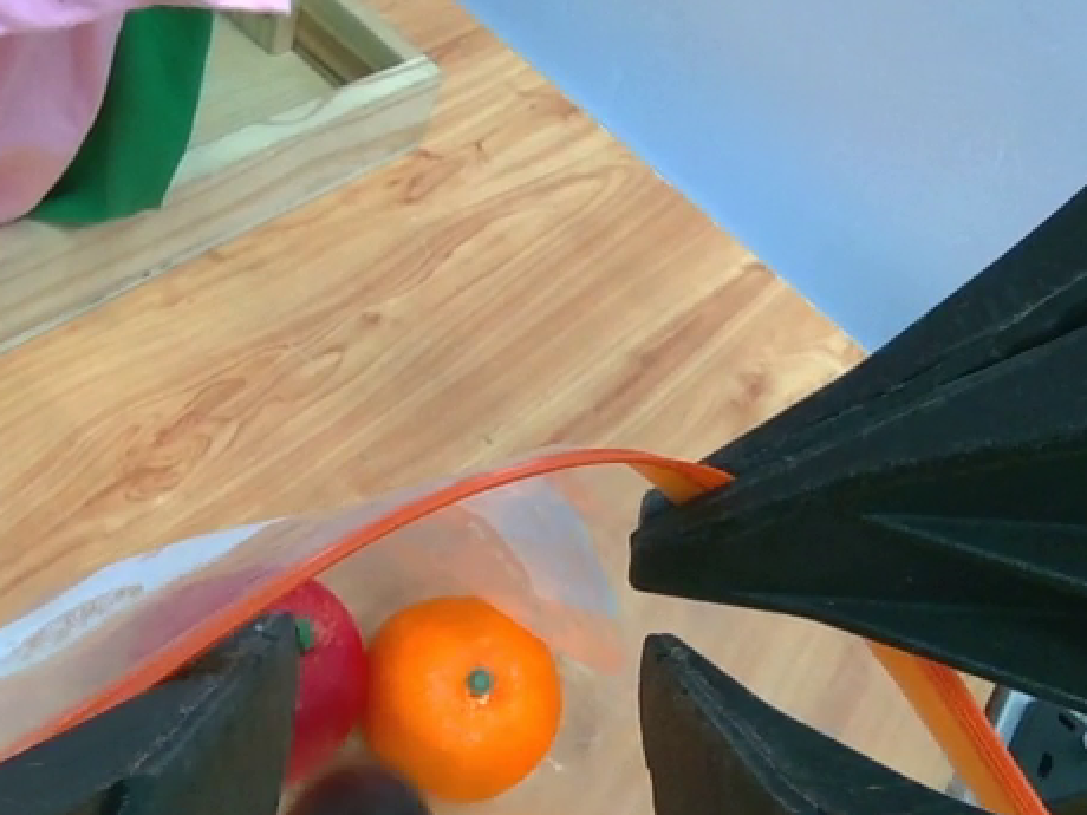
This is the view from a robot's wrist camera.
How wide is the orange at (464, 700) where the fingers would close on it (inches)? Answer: approx. 2.7 in
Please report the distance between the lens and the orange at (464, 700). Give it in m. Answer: approx. 0.321 m
